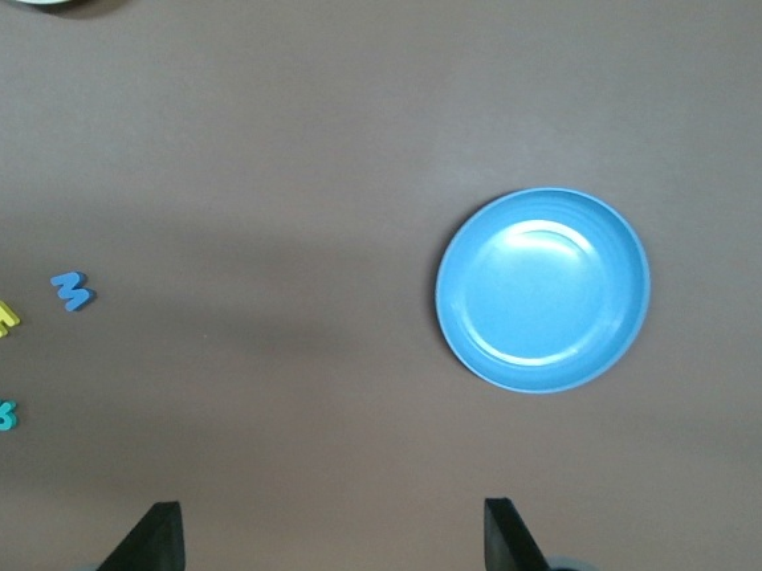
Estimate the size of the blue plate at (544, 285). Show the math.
True size ~ 19.7 cm
Opposite edges: (436, 290), (648, 290)
Size in the image = 648 - 436 = 212 px
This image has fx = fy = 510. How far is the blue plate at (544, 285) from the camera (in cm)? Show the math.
Depth = focal length * true size / size in the image = 510 * 19.7 / 212 = 47.4 cm
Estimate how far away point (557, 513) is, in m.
0.555
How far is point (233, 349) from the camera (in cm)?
53.7
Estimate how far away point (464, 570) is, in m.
0.577
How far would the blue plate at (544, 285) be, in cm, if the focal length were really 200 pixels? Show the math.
Depth = focal length * true size / size in the image = 200 * 19.7 / 212 = 18.6 cm
